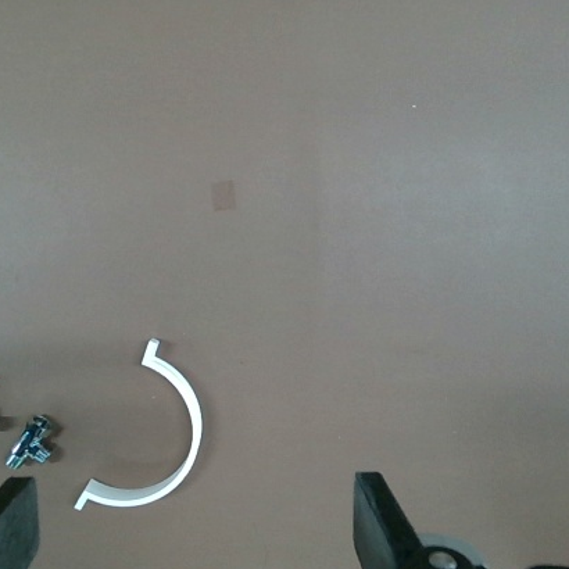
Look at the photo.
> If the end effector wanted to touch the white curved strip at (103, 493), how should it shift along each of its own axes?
left by 5.0in, down by 7.6in, forward by 15.2in
